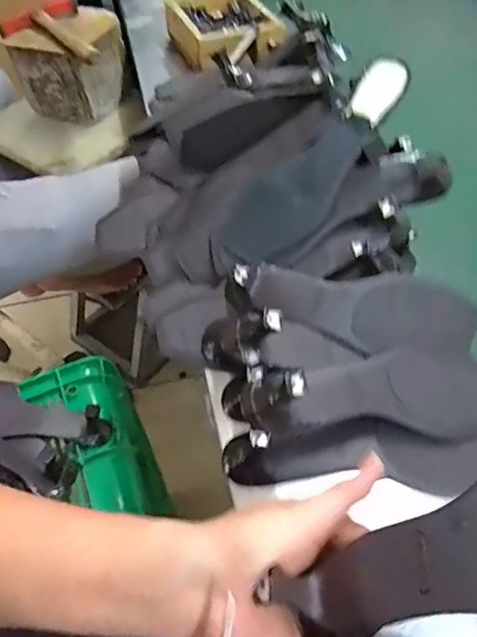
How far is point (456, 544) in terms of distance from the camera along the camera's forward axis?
0.220m

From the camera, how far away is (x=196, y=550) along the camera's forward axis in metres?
0.256

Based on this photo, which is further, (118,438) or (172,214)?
(118,438)

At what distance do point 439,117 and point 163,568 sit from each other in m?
0.801

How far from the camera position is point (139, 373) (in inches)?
54.48

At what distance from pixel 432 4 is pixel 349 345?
3.169 feet

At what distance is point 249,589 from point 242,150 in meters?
0.419

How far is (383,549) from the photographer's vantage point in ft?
0.794

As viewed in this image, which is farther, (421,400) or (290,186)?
(290,186)

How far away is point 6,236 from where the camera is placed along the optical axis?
71.9 cm

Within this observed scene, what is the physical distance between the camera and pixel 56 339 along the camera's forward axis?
1.528 meters

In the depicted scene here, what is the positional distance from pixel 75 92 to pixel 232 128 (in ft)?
1.686

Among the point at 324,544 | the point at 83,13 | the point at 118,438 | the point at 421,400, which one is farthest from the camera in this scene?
the point at 83,13

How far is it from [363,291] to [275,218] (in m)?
0.110

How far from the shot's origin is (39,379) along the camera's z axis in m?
0.733

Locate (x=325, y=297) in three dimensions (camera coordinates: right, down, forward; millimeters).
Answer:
(80, -20, 461)

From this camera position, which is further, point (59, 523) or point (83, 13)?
point (83, 13)

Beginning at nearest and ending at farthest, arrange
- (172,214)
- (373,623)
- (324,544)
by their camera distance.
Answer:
(373,623), (324,544), (172,214)

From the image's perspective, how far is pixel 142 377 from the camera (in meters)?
1.385

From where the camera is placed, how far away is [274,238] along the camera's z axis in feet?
1.593

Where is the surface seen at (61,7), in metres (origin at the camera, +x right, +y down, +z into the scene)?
(-0.309, -0.542, 0.877)

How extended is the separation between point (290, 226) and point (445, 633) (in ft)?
1.138

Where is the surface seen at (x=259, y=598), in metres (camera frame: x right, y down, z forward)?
(0.010, 0.138, 0.248)
